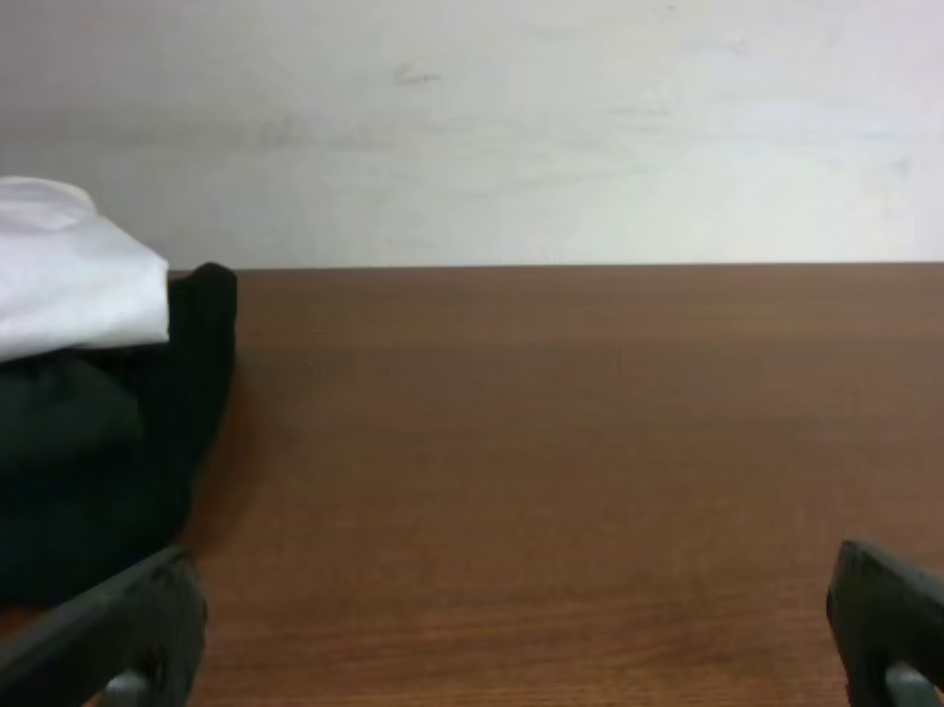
Prompt: Would the cloth at column 12, row 540 remain out ahead of the end effector after it moves 20 cm forward?
Response: No.

Prompt: Report the distance the white garment at column 22, row 279 lies ahead of the fingertips along the gripper's heading. [cm] Use a full sentence.
Response: Depth-wise, along the approach, the white garment at column 22, row 279 lies in front of the fingers by 19.1 cm.

Prompt: Which way should I jog the tool to line it up with the cloth at column 12, row 540, left or right? Use a full sentence.
Response: Compared with the jaws, the cloth at column 12, row 540 is off to the left.

Prompt: sideways offset the white garment at column 22, row 279 vs gripper
[cm] Use a full sentence.
Response: Taken left-right from the claw, the white garment at column 22, row 279 is located 21.7 cm left.

